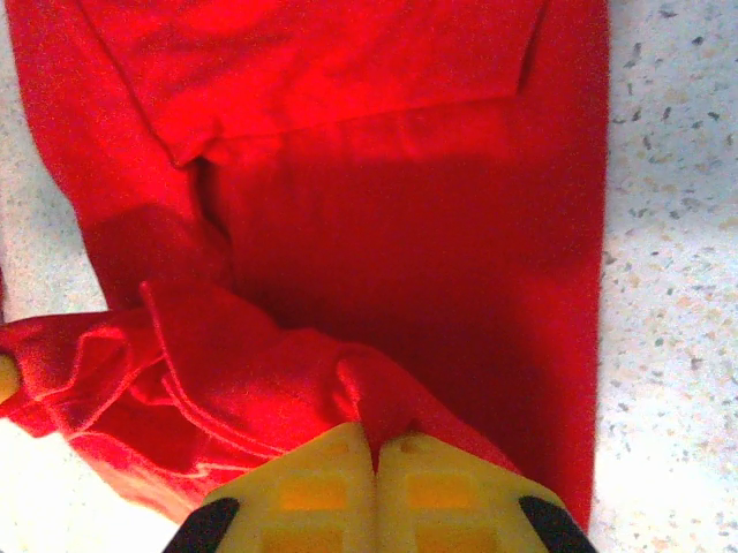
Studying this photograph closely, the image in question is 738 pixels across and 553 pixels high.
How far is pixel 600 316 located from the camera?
129mm

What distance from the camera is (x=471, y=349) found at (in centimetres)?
13.8

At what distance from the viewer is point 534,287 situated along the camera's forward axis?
0.128 metres

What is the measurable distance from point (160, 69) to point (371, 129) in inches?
3.35

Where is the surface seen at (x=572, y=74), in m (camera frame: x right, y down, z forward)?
(0.051, -0.052, 0.112)

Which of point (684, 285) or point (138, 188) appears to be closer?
point (684, 285)

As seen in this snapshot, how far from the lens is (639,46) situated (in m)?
0.109

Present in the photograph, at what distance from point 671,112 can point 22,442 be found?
1.642 feet

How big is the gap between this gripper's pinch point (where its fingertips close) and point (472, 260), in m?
0.063

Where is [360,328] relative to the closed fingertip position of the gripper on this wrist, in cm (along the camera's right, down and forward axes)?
(-0.5, -1.8, 6.2)

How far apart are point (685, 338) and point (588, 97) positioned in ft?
0.225

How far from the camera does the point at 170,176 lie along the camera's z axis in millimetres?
175

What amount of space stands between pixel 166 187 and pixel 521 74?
13.5cm

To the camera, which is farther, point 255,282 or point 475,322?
point 255,282

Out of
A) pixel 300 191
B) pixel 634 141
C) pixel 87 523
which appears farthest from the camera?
pixel 87 523

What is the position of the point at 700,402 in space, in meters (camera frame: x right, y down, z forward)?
(0.090, 0.033, 0.121)

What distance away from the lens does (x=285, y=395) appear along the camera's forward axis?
0.398 ft

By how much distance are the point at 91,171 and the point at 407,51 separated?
14.7 cm

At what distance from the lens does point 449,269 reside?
13.6cm

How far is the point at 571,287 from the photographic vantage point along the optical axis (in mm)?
125

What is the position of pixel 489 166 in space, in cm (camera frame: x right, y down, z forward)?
(3.3, -3.2, 12.5)

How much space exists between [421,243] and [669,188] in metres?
0.066

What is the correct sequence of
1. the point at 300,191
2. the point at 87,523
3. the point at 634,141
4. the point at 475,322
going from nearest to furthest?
the point at 634,141 → the point at 475,322 → the point at 300,191 → the point at 87,523

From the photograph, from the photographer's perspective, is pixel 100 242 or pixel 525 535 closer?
pixel 525 535

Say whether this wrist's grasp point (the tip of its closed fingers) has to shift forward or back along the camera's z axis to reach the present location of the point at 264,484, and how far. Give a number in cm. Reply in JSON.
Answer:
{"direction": "back", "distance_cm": 2.7}

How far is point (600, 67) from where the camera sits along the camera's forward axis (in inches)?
4.35

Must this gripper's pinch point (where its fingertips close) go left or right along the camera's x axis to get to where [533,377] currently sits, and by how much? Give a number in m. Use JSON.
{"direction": "right", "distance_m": 0.047}
